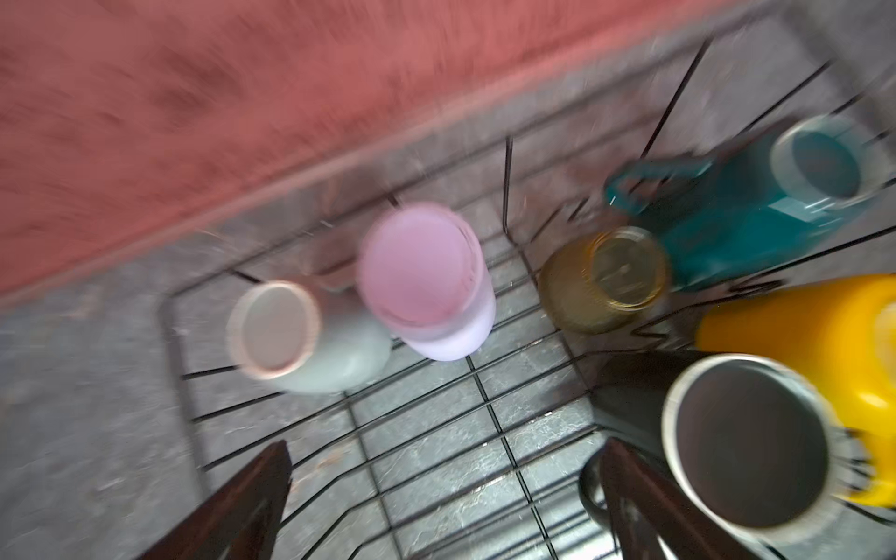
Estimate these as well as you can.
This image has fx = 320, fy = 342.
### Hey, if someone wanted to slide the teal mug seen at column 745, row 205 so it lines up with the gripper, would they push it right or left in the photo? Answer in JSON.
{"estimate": "left"}

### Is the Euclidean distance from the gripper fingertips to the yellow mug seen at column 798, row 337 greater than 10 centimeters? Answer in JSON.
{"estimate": true}

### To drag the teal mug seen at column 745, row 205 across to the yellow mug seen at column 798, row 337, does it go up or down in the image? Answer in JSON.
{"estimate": "down"}

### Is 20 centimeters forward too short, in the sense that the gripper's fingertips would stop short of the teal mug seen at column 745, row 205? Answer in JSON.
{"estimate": false}

